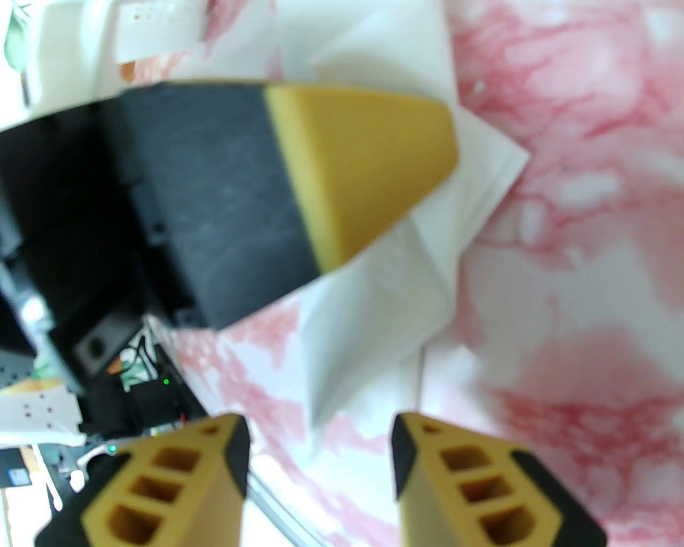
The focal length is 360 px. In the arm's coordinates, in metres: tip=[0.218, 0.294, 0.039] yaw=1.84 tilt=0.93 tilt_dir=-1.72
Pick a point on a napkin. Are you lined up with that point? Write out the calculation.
Napkin: at (427, 278)
Spot straight below the gripper: (416, 388)
Offset right in the image ≈ 0.004 m
Offset up in the image ≈ 0.040 m
Image right, in the arm's axes = (cos(yaw), sin(yaw)) = (cos(1.84), sin(1.84)) = (-0.266, 0.964)
Image up, in the arm's axes = (-sin(yaw), cos(yaw)) = (-0.964, -0.266)
Move = offset right * image right + offset up * image up = 0.004 * (-0.266, 0.964) + 0.040 * (-0.964, -0.266) = (-0.040, -0.007) m
Target = tip + move = (0.218, 0.294) + (-0.040, -0.007) = (0.178, 0.287) m
Distance to move = sqrt((-0.040)^2 + (-0.007)^2) = 0.041 m
Lined up (within 0.02 m)? 0.041 >= 0.02, so no
